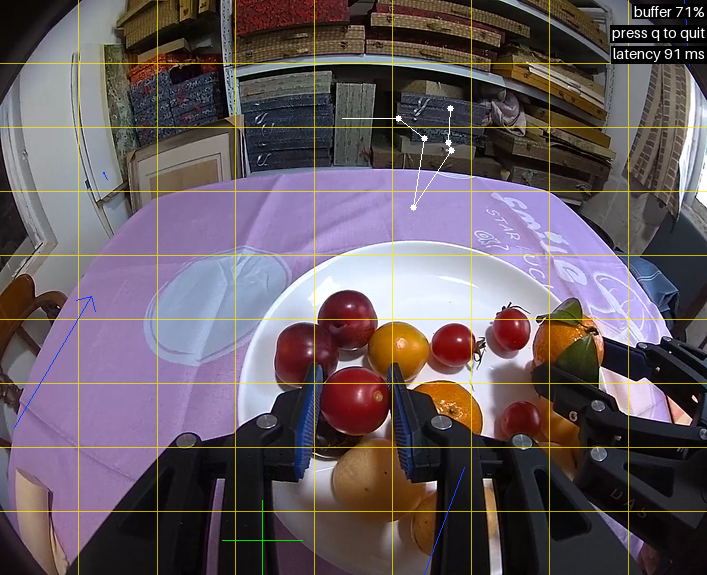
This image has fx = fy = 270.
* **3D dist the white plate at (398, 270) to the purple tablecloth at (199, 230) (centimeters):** 29.2
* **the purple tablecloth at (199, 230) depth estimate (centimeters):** 33.7
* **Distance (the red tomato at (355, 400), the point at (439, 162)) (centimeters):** 120.7
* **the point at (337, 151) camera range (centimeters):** 106.9
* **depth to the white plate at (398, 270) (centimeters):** 23.4
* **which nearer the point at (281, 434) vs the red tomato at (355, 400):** point at (281, 434)
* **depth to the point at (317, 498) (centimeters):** 11.6
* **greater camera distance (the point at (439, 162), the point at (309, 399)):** point at (439, 162)
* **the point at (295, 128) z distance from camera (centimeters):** 96.8
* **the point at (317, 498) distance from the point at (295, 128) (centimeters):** 121.7
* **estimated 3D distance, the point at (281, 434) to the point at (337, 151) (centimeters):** 122.0
